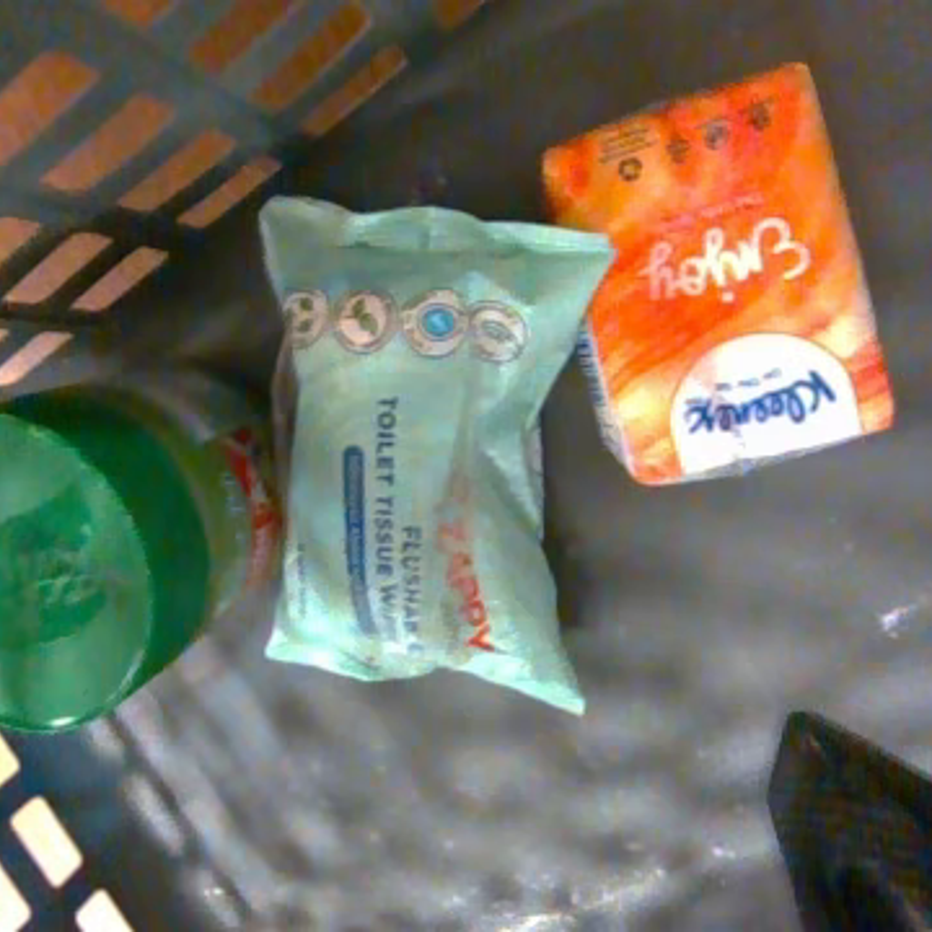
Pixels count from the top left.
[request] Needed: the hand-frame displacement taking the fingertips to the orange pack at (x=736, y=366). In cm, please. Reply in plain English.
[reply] To get to the orange pack at (x=736, y=366): 8.0 cm to the right, 1.2 cm up and 10.3 cm forward.
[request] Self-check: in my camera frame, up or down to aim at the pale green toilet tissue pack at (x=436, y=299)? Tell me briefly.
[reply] Up from the camera's view.
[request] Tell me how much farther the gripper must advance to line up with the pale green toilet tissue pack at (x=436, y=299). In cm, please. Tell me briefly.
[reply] About 10.7 cm along the axis.
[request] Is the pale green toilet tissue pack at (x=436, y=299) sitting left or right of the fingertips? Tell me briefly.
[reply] My answer: right.
